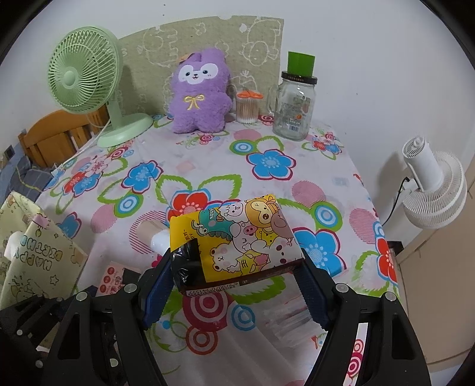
[request] Would a sleeve tailored to the purple plush toy @ column 200, row 103 be too loose on the yellow cartoon tissue pack @ column 234, row 244?
[reply] yes
[request] Someone behind the camera has a finger on the green cap @ column 299, row 63. Should I tell them to slide it right or left to reach the purple plush toy @ column 200, row 103?
[reply] left
[request] If the green cap @ column 299, row 63 and the purple plush toy @ column 200, row 103 traded places in a tray, with the purple plush toy @ column 200, row 103 moving to where the green cap @ column 299, row 63 is, which way in the image would the purple plush toy @ column 200, row 103 move, left or right?
[reply] right
[request] Does the purple plush toy @ column 200, row 103 fall short of being as close to the camera as the yellow cartoon tissue pack @ column 234, row 244?
[reply] yes
